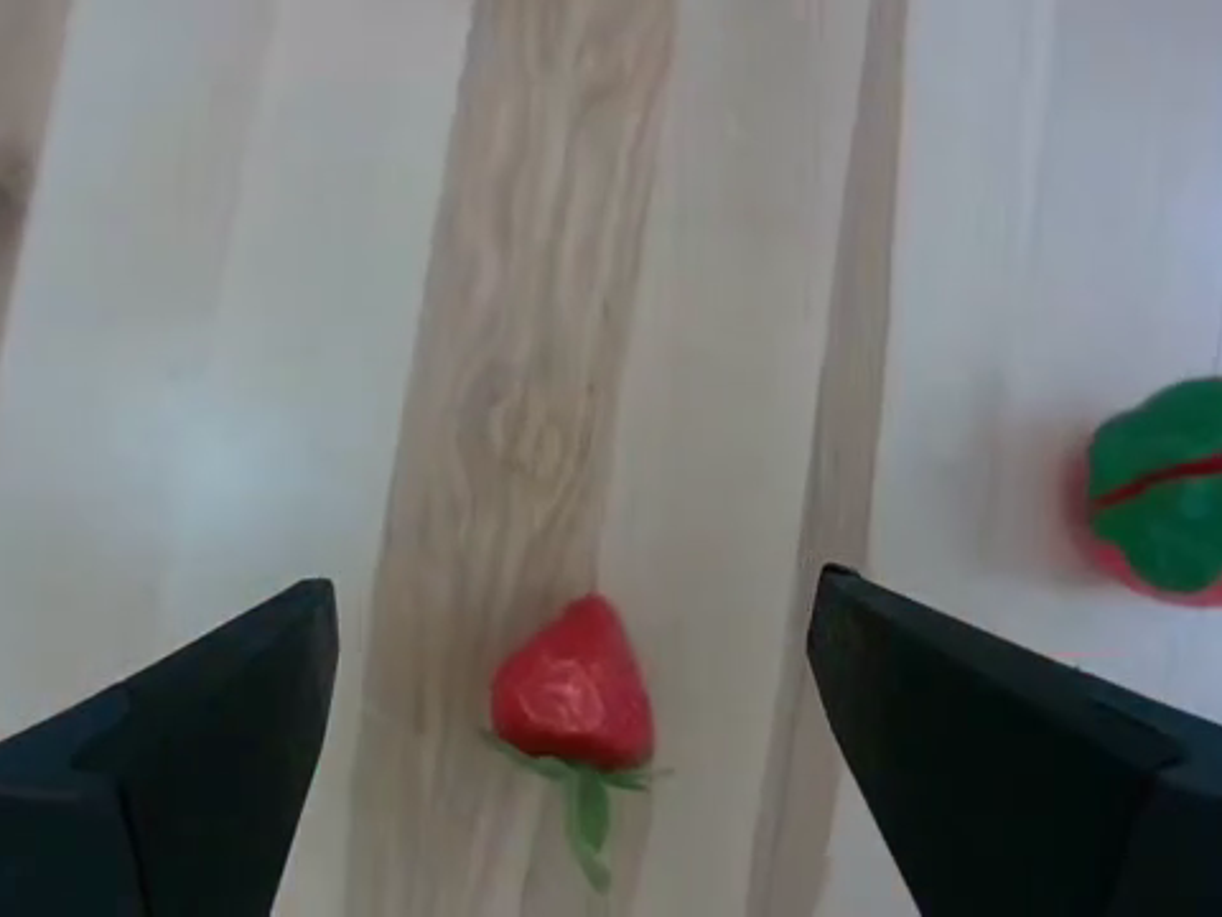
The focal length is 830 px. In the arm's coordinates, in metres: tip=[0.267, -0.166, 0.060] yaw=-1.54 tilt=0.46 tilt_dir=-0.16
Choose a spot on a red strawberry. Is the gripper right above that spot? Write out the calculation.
Red strawberry: pixel (576, 689)
Where the gripper would land: (513, 588)
Gap right in the image ≈ 0.009 m
Gap up in the image ≈ -0.017 m
Image right, in the arm's axes = (cos(yaw), sin(yaw)) = (cos(-1.54), sin(-1.54)) = (0.031, -1.000)
Image up, in the arm's axes = (-sin(yaw), cos(yaw)) = (1.000, 0.031)
Move = gap right · image right + gap up · image up = 0.009 · (0.031, -1.000) + (-0.017) · (1.000, 0.031) = (-0.017, -0.010) m
Goal = tip + move = (0.267, -0.166) + (-0.017, -0.010) = (0.250, -0.176) m
Length of the move = √((-0.017)² + (-0.010)²) = 0.01972 m
Lined up (within 0.02 m)? 0.01972 < 0.02, so yes
